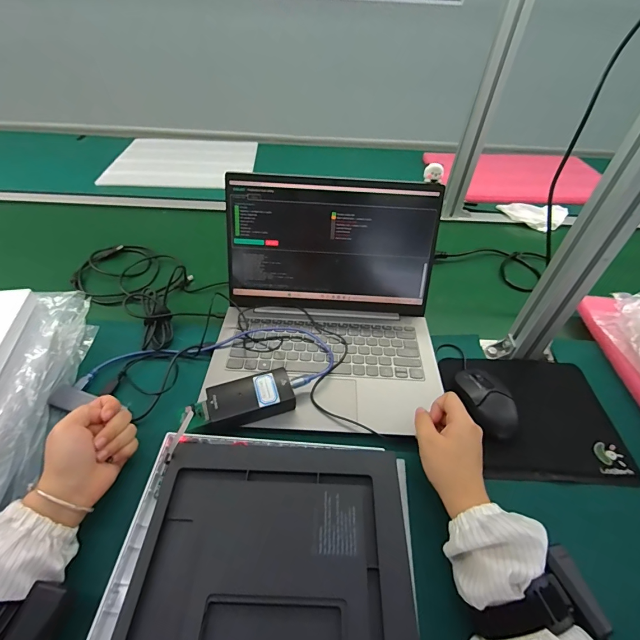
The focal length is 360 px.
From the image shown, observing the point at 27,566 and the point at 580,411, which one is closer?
the point at 27,566

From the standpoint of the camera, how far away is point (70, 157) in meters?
1.869

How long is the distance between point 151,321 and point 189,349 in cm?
8.7

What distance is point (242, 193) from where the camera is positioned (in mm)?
538

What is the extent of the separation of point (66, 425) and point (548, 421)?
1.923 ft

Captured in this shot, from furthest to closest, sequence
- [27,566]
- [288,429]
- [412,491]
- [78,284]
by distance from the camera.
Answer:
[78,284] → [288,429] → [412,491] → [27,566]

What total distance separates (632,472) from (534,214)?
662mm

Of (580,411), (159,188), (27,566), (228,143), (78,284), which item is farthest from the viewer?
(228,143)

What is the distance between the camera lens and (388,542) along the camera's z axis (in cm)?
34.6

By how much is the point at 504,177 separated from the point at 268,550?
106.7cm

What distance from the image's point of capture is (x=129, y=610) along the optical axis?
1.002 feet

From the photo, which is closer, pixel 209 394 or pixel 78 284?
pixel 209 394

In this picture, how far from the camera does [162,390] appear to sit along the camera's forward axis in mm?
476

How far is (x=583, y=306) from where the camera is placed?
0.634m

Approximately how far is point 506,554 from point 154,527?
32.3 centimetres

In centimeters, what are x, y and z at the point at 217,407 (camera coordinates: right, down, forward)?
(-12.2, 10.4, 43.1)

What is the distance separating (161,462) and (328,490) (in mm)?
189

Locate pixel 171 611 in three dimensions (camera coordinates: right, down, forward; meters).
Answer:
(-0.126, 0.249, 0.308)

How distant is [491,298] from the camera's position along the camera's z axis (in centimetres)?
70.0

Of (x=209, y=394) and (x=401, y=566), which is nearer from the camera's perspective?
(x=401, y=566)

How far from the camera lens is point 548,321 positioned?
1.618 ft

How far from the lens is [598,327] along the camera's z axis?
585 mm

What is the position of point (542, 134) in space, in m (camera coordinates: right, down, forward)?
(1.167, -0.976, 1.895)
